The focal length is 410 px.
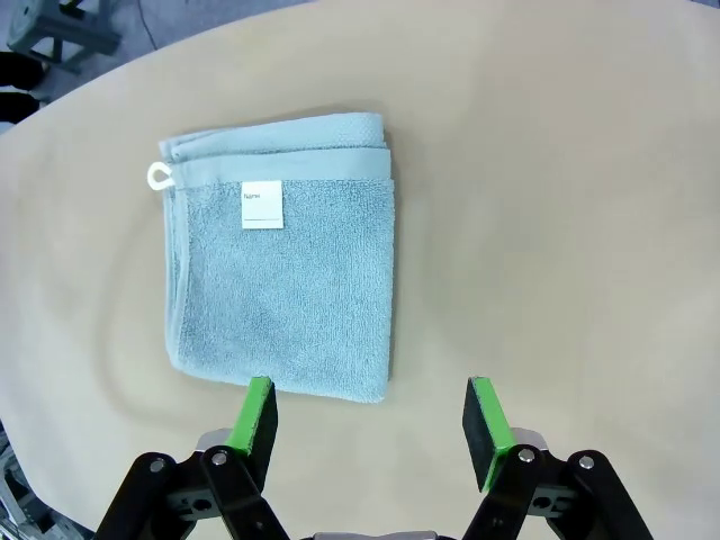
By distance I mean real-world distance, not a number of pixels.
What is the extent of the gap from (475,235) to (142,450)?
40.6 cm

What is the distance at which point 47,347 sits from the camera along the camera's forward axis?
1.272 ft

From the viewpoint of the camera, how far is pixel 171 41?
1199 mm

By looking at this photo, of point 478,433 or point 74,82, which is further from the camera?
point 74,82

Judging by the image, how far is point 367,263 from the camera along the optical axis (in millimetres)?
263

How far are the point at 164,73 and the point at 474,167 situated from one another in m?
0.255

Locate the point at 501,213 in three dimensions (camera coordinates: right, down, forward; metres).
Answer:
(0.087, -0.042, 0.245)

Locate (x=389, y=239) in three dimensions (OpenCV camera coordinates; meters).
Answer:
(0.017, -0.025, 0.252)

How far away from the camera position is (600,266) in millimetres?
236

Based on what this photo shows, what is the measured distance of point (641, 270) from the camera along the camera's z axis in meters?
0.229

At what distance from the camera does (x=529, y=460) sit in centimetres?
8.9

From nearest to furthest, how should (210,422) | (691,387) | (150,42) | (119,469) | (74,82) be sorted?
(691,387), (210,422), (119,469), (150,42), (74,82)

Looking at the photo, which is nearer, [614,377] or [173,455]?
[614,377]

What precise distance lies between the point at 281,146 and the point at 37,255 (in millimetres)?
338

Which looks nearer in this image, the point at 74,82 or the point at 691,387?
the point at 691,387

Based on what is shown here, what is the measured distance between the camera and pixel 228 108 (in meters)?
0.271

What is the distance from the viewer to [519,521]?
0.232 feet

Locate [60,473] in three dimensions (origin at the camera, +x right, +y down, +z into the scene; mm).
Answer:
(-480, 307, 462)

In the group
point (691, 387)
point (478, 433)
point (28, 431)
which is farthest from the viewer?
point (28, 431)

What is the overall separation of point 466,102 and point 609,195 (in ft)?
0.361

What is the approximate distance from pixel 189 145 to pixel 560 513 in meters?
0.308

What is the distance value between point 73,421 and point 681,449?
661mm

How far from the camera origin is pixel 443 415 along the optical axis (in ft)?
0.933
